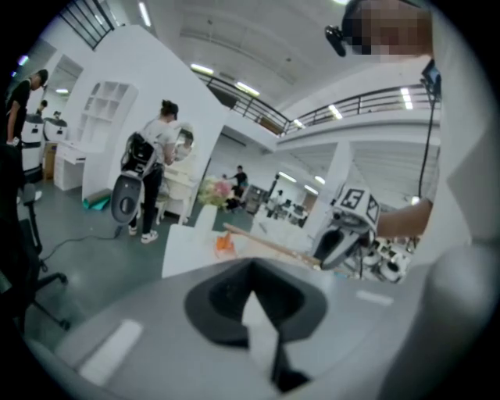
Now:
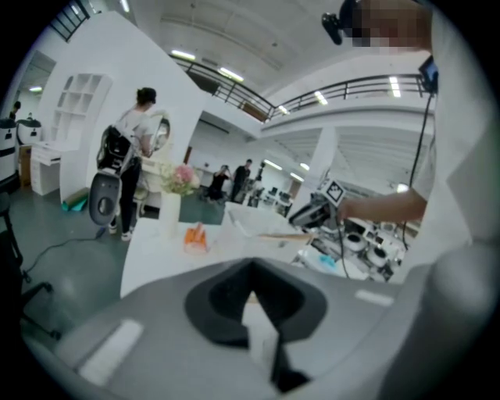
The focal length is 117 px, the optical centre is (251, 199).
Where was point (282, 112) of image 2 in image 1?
[297, 126]
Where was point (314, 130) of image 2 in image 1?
[329, 145]
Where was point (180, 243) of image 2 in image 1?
[211, 249]
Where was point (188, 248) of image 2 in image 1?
[221, 254]
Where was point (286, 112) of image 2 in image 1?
[301, 126]
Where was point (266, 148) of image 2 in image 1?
[281, 161]
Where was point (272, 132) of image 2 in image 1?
[287, 146]
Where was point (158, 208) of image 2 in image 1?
[178, 215]
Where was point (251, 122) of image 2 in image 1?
[268, 135]
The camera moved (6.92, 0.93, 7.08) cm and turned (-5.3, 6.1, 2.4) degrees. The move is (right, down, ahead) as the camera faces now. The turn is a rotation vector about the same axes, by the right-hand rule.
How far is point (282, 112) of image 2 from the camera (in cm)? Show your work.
Same point in image 1: (297, 126)
Lens distortion: too large to triangulate
Depth ≈ 309.7 cm
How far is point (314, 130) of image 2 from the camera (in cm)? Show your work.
Same point in image 1: (329, 145)
Lens distortion: too large to triangulate
Depth ≈ 188.6 cm
